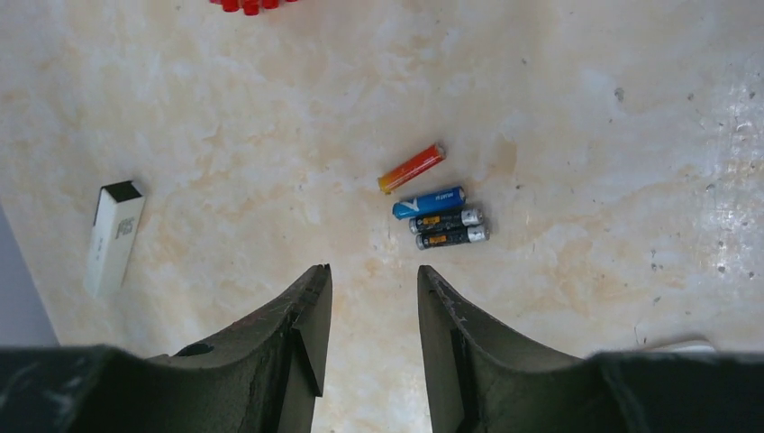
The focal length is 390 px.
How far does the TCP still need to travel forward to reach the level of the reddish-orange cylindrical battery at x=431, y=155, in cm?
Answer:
About 8.1 centimeters, forward only.
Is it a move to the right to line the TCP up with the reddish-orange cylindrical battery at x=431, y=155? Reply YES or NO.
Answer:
YES
